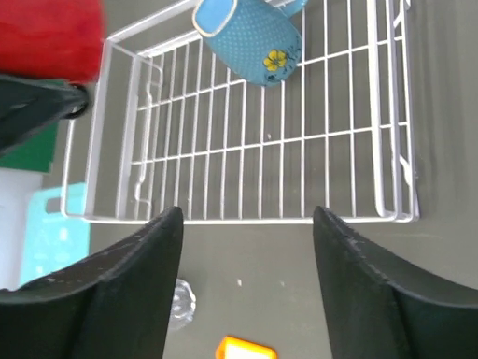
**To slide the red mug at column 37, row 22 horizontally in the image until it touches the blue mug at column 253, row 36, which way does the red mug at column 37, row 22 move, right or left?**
right

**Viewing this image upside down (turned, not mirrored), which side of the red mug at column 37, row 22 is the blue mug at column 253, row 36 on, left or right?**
left

